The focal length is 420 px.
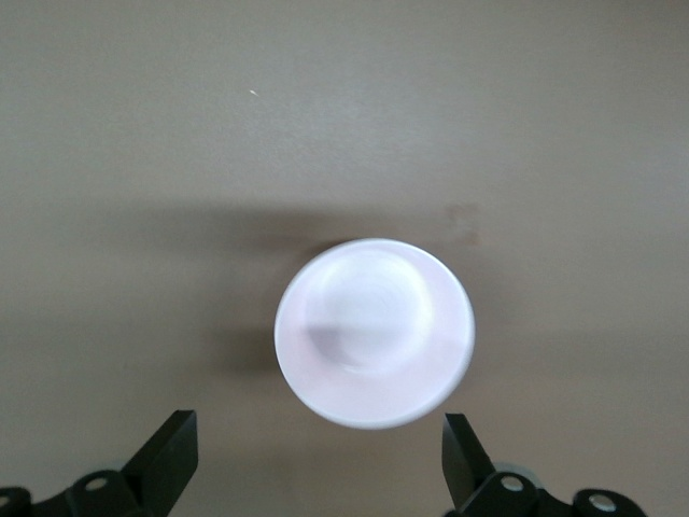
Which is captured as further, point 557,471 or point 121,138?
point 557,471

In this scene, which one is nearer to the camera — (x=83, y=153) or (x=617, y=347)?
(x=83, y=153)

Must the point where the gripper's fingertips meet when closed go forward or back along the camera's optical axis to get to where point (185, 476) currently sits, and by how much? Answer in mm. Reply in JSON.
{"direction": "back", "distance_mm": 24}

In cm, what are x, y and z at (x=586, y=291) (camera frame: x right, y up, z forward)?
(17.8, -2.1, 31.0)

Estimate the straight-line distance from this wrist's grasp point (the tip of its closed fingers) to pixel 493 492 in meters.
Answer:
0.079

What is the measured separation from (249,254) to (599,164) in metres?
0.253

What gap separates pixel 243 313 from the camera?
0.295 meters

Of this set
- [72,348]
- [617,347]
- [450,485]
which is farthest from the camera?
[617,347]

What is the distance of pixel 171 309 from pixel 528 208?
10.27 inches

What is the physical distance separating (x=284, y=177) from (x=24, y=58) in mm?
174

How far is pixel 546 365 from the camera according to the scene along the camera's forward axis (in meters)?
0.321

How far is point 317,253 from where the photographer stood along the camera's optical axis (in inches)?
11.50

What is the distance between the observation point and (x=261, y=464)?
0.321 m

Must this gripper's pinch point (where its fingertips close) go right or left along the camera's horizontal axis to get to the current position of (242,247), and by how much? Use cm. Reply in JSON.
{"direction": "left", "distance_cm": 6.2}

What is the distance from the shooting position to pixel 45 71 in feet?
0.848

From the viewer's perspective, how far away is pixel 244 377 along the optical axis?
1.002 feet

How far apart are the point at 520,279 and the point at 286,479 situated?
236 mm

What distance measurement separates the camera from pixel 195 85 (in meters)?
0.267

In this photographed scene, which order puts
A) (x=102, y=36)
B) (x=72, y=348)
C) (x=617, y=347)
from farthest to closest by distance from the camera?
(x=617, y=347)
(x=72, y=348)
(x=102, y=36)

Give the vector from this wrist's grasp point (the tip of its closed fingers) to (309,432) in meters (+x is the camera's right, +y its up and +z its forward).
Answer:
(-0.019, -0.067, 0.154)

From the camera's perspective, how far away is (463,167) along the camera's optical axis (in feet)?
0.939

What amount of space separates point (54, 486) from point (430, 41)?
419 millimetres

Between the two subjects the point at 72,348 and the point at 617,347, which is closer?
the point at 72,348

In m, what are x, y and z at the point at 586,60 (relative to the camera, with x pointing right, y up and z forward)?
(0.161, 0.137, 0.279)

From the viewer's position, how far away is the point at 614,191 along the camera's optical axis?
29.6cm

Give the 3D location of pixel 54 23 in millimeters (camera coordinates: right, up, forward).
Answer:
(-181, 148, 256)

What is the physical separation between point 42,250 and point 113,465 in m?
0.167
